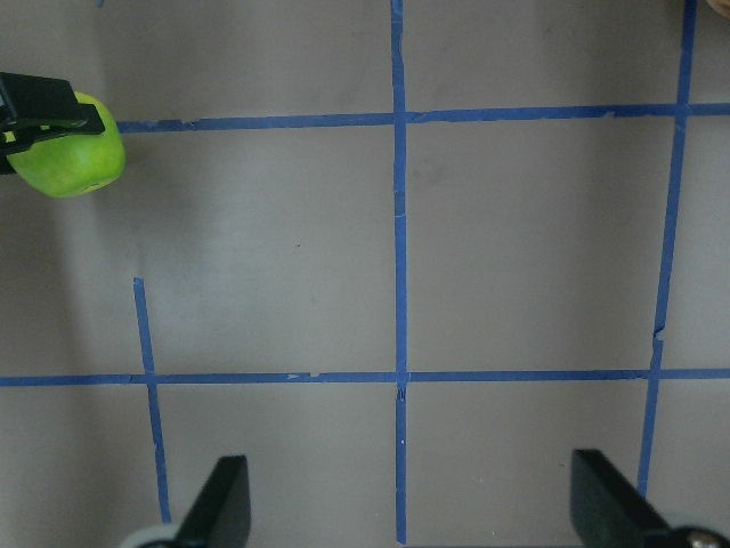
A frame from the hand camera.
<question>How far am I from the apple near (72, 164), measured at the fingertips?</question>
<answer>36.3 cm</answer>
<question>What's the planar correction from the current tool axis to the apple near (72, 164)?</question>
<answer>23.5 cm to the left; 11.3 cm up</answer>
